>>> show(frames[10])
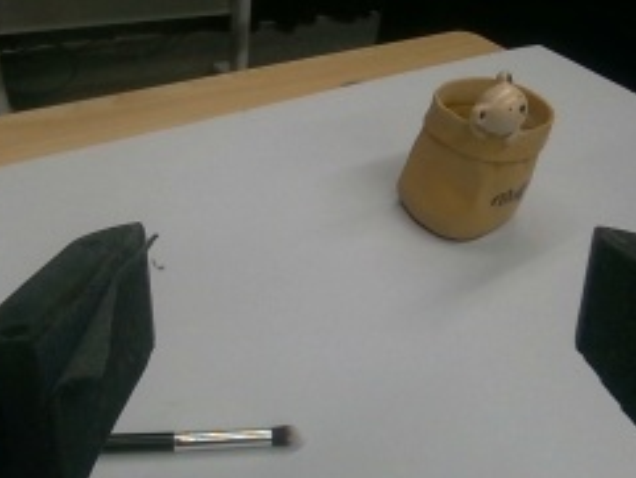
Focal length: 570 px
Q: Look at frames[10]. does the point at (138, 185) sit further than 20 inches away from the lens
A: No.
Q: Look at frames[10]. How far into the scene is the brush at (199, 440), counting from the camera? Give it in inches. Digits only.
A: 9.4
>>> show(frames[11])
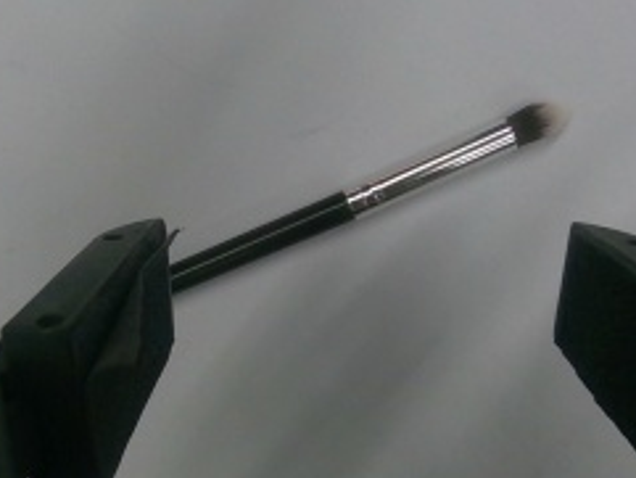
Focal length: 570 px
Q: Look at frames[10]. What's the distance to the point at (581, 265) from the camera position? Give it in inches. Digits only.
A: 14.4
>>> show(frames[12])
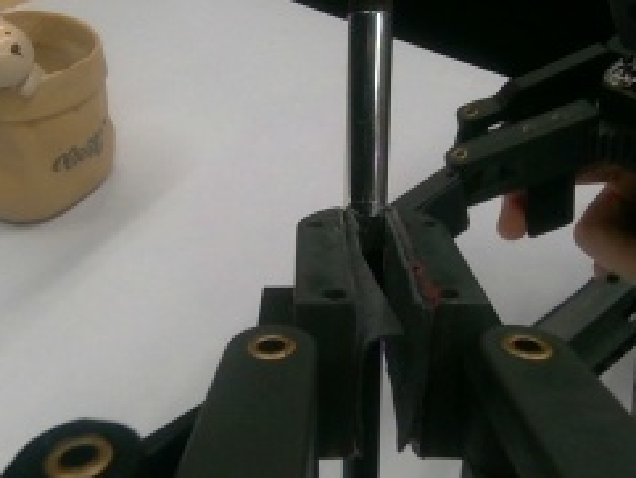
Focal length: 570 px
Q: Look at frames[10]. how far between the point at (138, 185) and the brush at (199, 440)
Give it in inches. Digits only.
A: 7.3
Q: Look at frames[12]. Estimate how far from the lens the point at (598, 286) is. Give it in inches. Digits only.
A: 5.6
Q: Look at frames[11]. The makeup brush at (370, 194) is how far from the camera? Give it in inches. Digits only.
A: 5.5
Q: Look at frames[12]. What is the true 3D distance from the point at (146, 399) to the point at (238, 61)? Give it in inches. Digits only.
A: 11.6
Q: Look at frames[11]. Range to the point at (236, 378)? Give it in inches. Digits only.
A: 5.7
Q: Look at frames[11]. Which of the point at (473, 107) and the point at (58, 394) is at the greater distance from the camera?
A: point at (473, 107)
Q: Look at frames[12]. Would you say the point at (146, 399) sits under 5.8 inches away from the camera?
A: No.
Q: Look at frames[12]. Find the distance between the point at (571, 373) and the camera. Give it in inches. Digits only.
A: 2.6
